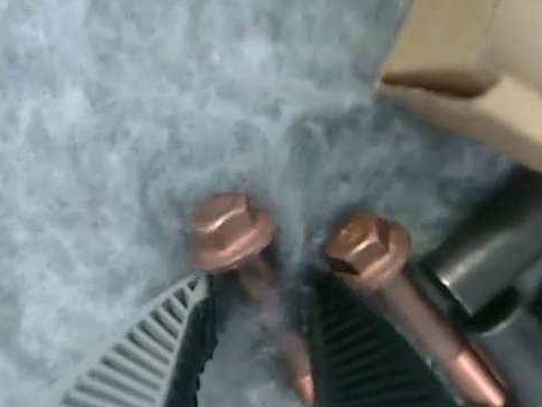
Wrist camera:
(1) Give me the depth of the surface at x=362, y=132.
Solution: Approximately 121 millimeters.
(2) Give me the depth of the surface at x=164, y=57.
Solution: Approximately 110 millimeters.
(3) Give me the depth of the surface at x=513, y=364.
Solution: Approximately 130 millimeters.
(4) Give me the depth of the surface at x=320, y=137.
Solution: Approximately 120 millimeters.
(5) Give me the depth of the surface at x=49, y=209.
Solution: Approximately 113 millimeters.
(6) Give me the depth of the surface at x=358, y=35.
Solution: Approximately 116 millimeters.
